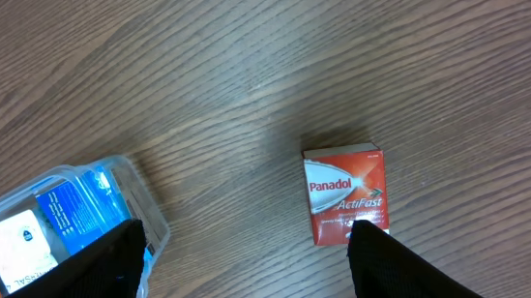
Compared with the fingertips, the red box near (344,168) sits off to the side by 93 millimeters right.
Measured from the fingertips, the container near (100,190) is 214 millimeters away.
Measured from the camera, the red box near (344,168) is 286 millimeters away.
